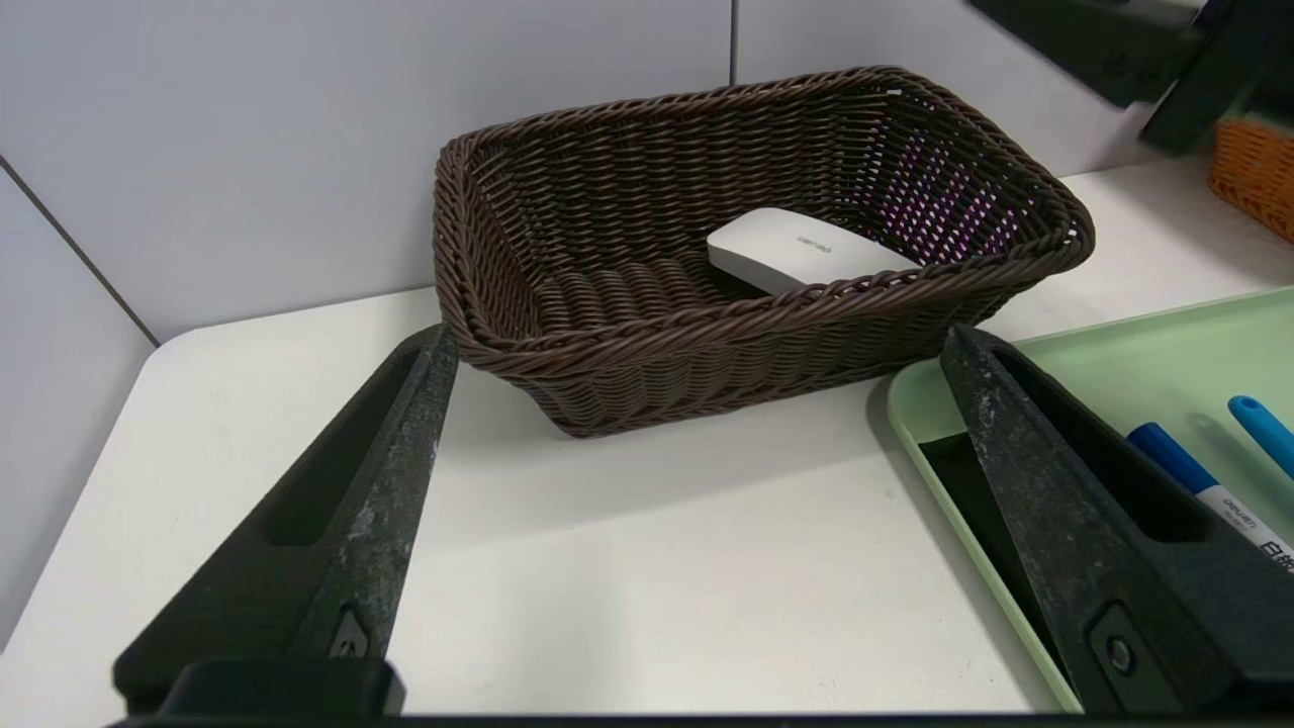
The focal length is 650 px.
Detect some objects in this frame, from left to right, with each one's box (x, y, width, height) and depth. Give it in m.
brown wicker basket: [434, 67, 660, 369]; 0.433 m
green plastic tray: [889, 287, 405, 425]; 0.350 m
blue pen: [1127, 423, 167, 150]; 0.307 m
orange wicker basket: [1209, 119, 85, 124]; 0.433 m
blue pen: [1228, 395, 66, 83]; 0.301 m

